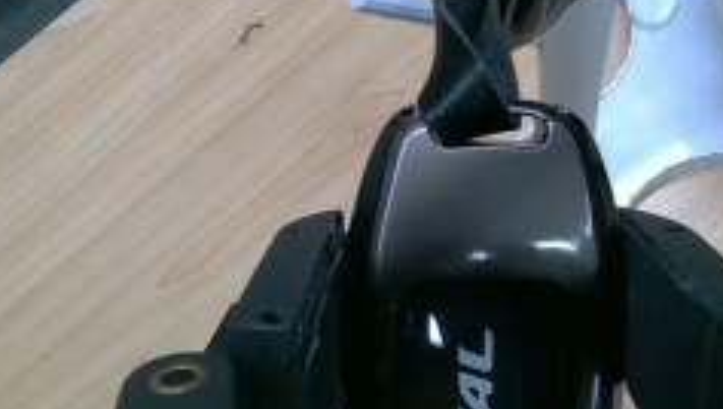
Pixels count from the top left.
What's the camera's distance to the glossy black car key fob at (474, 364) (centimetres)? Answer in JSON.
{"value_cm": 9.1}

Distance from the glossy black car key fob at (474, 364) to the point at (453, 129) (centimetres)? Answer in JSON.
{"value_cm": 3.7}

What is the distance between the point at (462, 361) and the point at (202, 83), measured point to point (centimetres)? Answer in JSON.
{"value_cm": 30.6}

